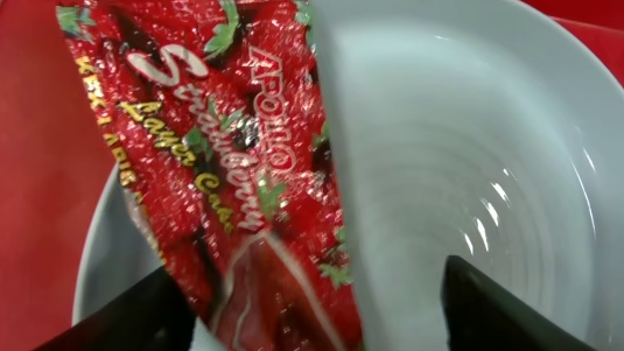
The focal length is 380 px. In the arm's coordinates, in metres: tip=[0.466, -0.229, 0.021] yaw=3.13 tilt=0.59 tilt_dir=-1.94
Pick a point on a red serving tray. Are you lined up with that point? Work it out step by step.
Red serving tray: pixel (42, 165)
Spot straight below the gripper: (317, 276)
Gap right in the image: about -0.073 m
Gap up in the image: about 0.027 m
Image right, in the arm's axes = (cos(yaw), sin(yaw)) = (cos(3.13), sin(3.13)) = (-1.000, 0.012)
Image up, in the arm's axes = (-sin(yaw), cos(yaw)) = (-0.012, -1.000)
Move = gap right * image right + gap up * image up = -0.073 * (-1.000, 0.012) + 0.027 * (-0.012, -1.000) = (0.073, -0.028) m
New position = tip + move = (0.466, -0.229) + (0.073, -0.028) = (0.539, -0.257) m
Length of the move = sqrt(0.073^2 + (-0.028)^2) = 0.078 m
Lined up (within 0.02 m)? 0.078 >= 0.02, so no
